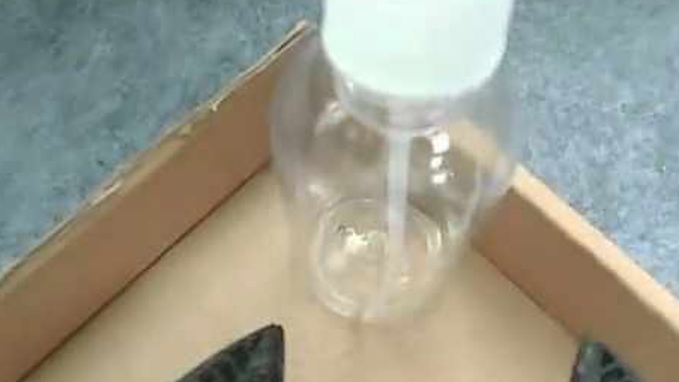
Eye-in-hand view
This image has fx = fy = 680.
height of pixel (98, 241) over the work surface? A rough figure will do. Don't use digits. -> One inch
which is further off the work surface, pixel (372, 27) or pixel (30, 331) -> Pixel (372, 27)
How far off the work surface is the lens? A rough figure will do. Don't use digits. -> Seven inches
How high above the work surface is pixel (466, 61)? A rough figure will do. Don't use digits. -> Four inches
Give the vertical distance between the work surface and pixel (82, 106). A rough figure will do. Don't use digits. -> Zero inches
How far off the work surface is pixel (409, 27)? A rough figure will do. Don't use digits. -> Five inches
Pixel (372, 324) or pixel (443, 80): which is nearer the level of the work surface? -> Pixel (372, 324)
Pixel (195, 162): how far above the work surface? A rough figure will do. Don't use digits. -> One inch
